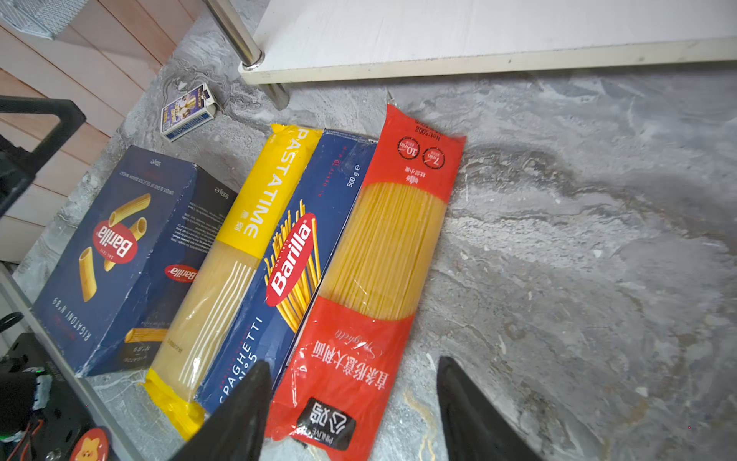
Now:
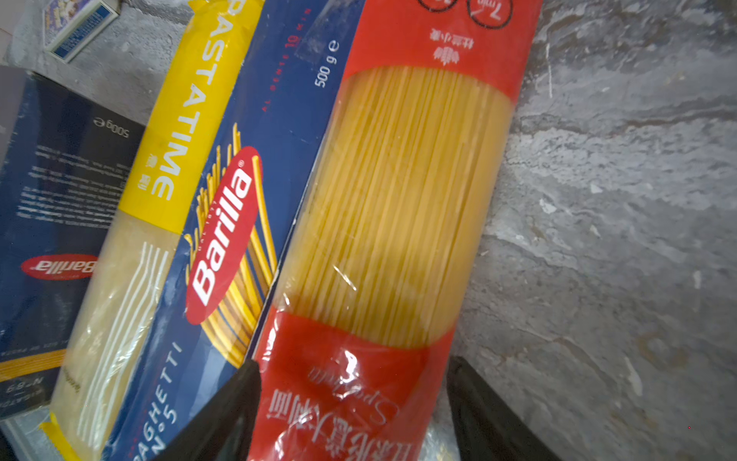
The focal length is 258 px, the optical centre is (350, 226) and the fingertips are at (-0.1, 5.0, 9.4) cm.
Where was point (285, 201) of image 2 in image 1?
[329, 243]
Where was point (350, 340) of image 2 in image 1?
[358, 315]
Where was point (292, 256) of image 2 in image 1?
[329, 271]
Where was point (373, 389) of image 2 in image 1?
[369, 341]
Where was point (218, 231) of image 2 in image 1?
[289, 256]
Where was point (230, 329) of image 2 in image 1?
[293, 309]
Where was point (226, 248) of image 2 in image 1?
[293, 265]
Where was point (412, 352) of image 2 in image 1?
[390, 322]
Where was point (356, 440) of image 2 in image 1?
[359, 366]
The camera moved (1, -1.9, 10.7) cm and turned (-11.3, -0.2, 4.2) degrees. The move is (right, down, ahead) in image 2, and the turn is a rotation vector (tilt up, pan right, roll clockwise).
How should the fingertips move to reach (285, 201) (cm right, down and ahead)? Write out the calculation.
Same point in image 1: (329, 243)
Lens distortion: small
With the camera's turn undone = (329, 243) rotated by (11.3, 0.2, -4.2) degrees = (329, 193)
Disparity in x = 329 − 285 = 44 px
Pixels from centre = 329 − 350 = -21 px
Depth = (focal length × move right − pixels from centre × move ahead) / disparity = (258 × 1 − (-21) × 10.7) / 44 = (258 − (-224.7)) / 44 = 482.7 / 44 = 11.0 cm
Right of the camera = (x − centre x) × depth / focal length = (285 − 350) × 11.0 / 258 = -2.8 cm
Down from the camera = (y − centre y) × depth / focal length = (201 − 226) × 11.0 / 258 = -1.1 cm
Offset = (right, down, depth) − fingertips = (-2.8, -1.1, 11.0) − (-0.1, 5.0, 9.4) = (-2.7, -6.1, 1.6) cm
Between the fingers? no
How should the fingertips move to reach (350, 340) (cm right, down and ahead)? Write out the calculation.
Same point in image 1: (358, 315)
Lens distortion: small
With the camera's turn undone = (358, 315) rotated by (11.3, 0.2, -4.2) degrees = (363, 260)
Disparity in y = 260 − 340 = -80 px
Pixels from centre = 260 − 226 = 34 px
Depth = (focal length × move down − pixels from centre × move ahead) / disparity = (258 × (-1.9) − 34 × 10.7) / (-80) = (-490.2 − 363.8) / (-80) = -854 / (-80) = 10.7 cm
Right of the camera ≈ 0.0 cm
Down from the camera ≈ 4.5 cm
Offset = (right, down, depth) − fingertips = (0.0, 4.5, 10.7) − (-0.1, 5.0, 9.4) = (0.1, -0.5, 1.3) cm
Between the fingers? maybe
